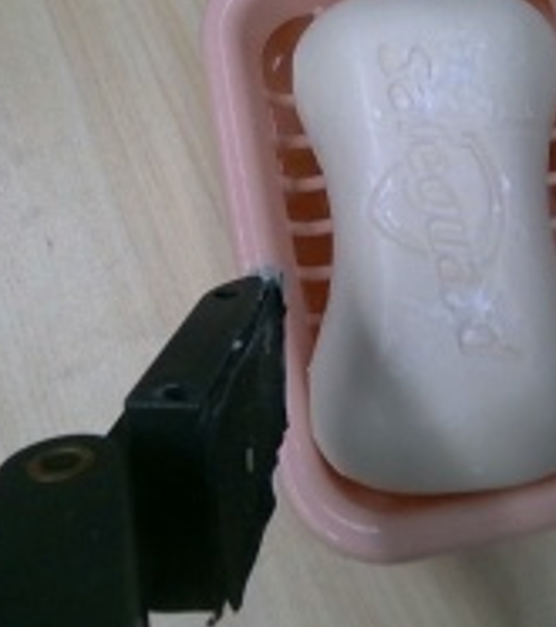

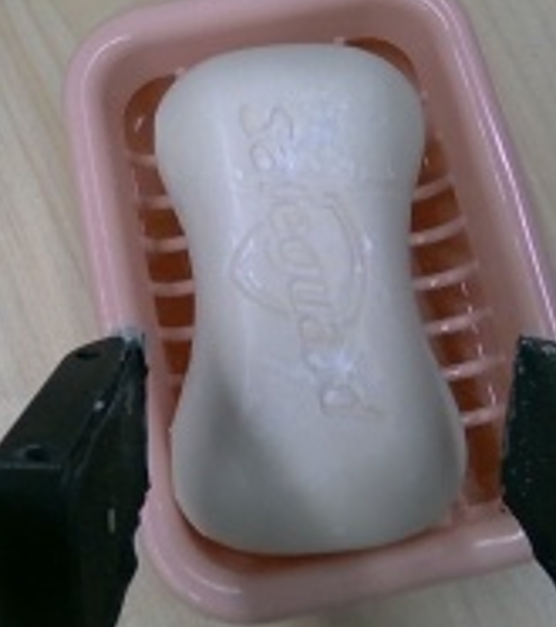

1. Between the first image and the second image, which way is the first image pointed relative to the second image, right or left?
left
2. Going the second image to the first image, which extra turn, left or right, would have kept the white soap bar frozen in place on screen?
right
